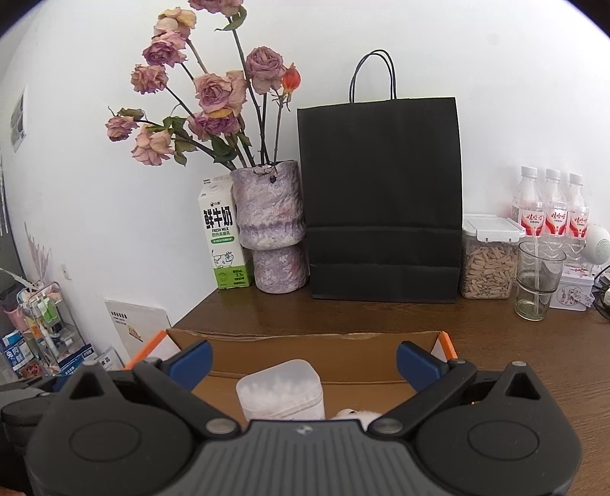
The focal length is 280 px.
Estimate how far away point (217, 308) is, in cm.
52.6
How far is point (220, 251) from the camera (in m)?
0.569
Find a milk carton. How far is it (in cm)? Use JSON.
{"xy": [225, 236], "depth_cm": 55.6}
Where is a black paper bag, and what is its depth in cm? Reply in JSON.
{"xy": [383, 198], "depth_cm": 41.6}
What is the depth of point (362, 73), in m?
0.416
